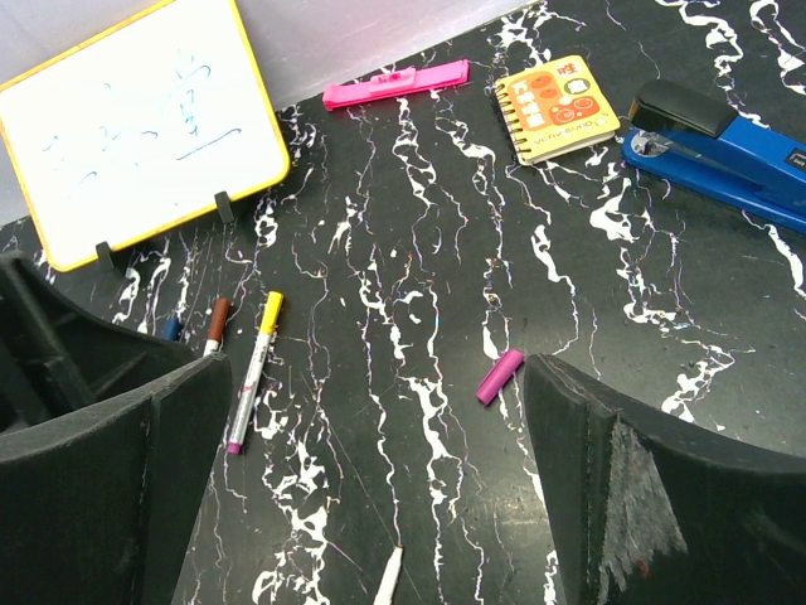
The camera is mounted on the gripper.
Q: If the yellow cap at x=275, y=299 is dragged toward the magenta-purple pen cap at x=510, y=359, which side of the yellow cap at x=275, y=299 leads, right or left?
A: right
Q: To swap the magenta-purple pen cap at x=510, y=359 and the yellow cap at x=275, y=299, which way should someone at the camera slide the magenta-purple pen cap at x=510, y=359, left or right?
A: left
